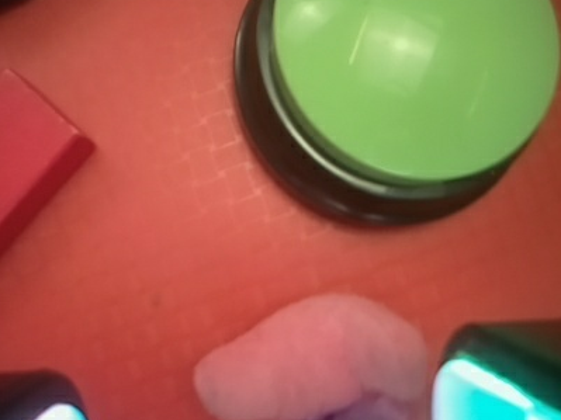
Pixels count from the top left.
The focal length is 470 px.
* **the spot at x=153, y=336 z distance from camera:** 13 centimeters
* **camera-nearest of the spot at x=540, y=13 and the spot at x=281, y=284:** the spot at x=540, y=13
* **line length the spot at x=468, y=3 to the spot at x=402, y=159:** 4 centimeters
* **farther target (the spot at x=468, y=3, the spot at x=108, y=402):** the spot at x=108, y=402
* **greater camera distance (the spot at x=166, y=306, the spot at x=402, y=159):** the spot at x=166, y=306
* **Euclidean distance the spot at x=281, y=284 to the spot at x=540, y=13:** 10 centimeters
